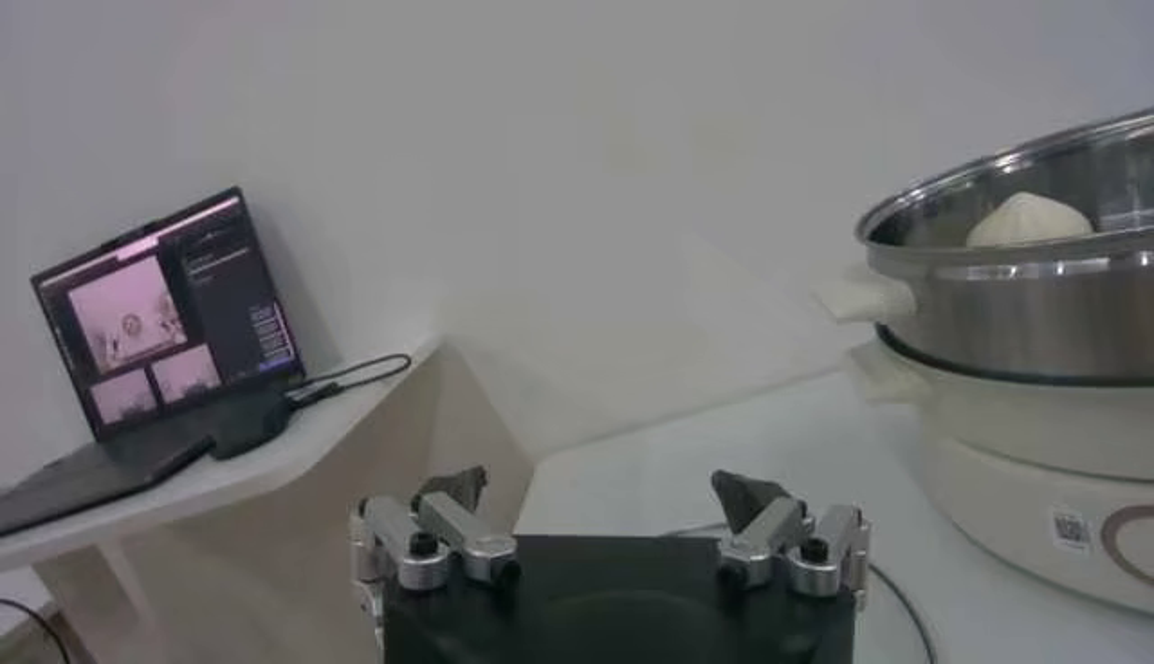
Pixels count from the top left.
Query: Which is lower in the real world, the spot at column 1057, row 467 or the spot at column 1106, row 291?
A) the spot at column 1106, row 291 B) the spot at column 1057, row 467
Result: B
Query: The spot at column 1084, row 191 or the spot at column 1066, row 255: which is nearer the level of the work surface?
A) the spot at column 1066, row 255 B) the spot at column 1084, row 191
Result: B
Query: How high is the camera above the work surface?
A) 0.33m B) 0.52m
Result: A
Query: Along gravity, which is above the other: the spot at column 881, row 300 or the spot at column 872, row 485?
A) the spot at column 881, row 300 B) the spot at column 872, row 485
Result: A
